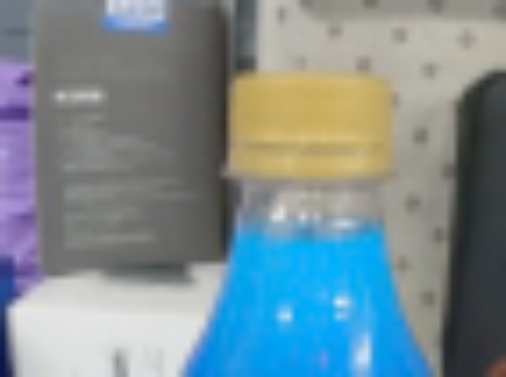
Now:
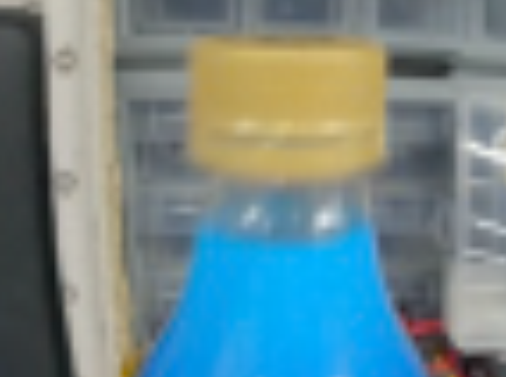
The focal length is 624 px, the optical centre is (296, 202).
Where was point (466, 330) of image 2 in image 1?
out of view
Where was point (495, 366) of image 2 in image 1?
out of view
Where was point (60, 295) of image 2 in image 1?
out of view
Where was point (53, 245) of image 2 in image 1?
out of view
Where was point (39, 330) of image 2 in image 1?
out of view
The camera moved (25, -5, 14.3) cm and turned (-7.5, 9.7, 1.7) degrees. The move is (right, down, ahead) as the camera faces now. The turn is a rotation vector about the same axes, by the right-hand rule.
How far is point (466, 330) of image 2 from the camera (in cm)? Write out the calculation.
Same point in image 1: out of view, so can't triangulate
Depth by eye ≈ 31.2 cm
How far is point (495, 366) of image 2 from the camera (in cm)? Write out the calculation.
Same point in image 1: out of view, so can't triangulate
Depth by eye ≈ 31.0 cm
